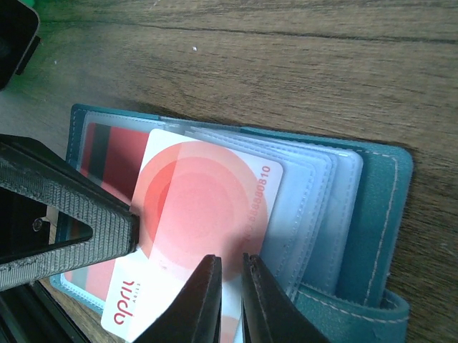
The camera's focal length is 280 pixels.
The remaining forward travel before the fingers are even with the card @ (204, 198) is 0.016 m.
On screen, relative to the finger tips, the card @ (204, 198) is higher.
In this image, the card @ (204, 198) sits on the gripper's left.
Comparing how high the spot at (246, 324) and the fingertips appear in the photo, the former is lower.
